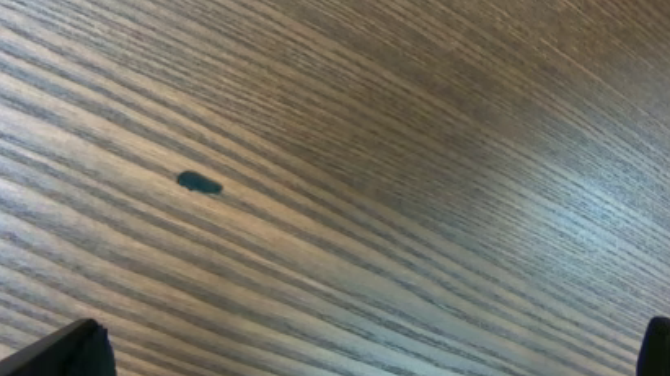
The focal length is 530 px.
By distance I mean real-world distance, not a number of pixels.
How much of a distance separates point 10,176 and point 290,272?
84 mm

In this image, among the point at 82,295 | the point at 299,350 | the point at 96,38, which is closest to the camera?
the point at 96,38

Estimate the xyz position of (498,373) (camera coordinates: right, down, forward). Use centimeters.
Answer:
(6.5, 7.4, 20.8)

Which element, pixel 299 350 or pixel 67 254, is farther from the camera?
pixel 299 350

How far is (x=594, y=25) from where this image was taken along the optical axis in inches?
6.74

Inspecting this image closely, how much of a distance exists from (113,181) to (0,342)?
5.9 cm

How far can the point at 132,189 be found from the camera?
0.158m

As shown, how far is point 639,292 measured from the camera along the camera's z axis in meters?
0.212

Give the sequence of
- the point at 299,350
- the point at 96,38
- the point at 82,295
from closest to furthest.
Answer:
the point at 96,38, the point at 82,295, the point at 299,350

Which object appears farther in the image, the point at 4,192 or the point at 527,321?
the point at 527,321

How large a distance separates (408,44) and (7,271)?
133mm

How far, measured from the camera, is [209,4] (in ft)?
0.479

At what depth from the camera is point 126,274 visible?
6.50 inches

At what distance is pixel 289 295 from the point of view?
179 millimetres

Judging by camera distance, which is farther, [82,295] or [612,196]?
[612,196]

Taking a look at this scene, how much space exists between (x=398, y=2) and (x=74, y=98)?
95 millimetres

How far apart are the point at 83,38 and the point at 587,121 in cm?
16.2

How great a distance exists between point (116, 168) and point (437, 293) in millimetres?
114

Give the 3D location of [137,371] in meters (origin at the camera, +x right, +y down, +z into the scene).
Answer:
(-0.062, 0.058, 0.176)

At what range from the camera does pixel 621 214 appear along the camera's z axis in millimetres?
198

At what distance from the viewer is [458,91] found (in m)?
0.169

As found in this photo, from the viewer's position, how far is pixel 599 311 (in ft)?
0.690

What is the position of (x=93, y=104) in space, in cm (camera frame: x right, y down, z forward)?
(-6.5, -2.3, 14.8)
